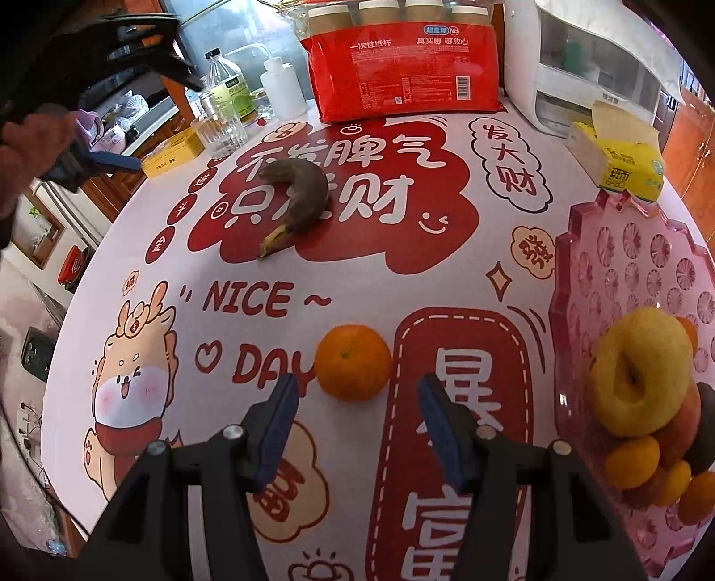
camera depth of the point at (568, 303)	3.9 in.
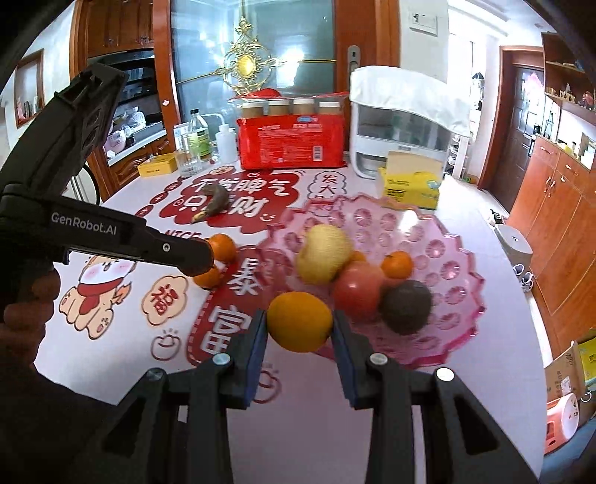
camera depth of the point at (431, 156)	17.2 in.
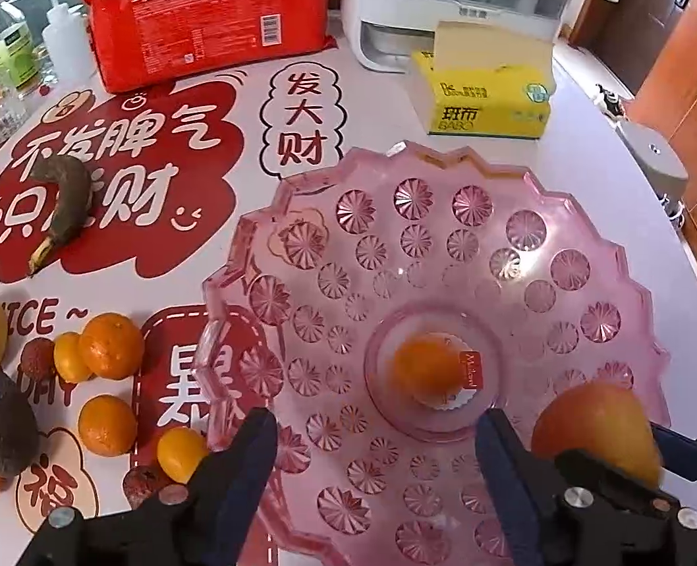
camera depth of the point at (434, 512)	7.3 in.
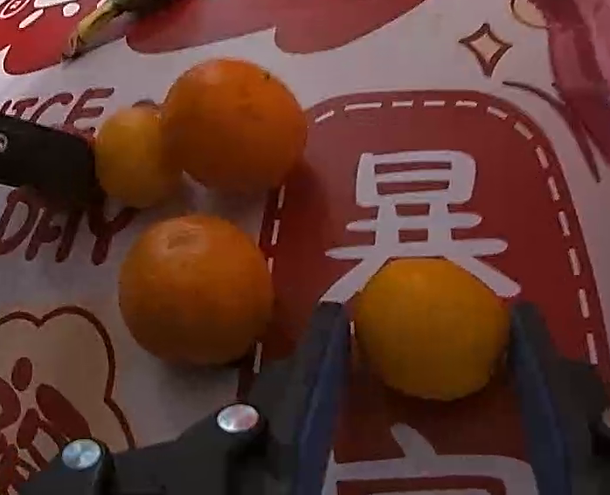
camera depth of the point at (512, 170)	6.2 in.
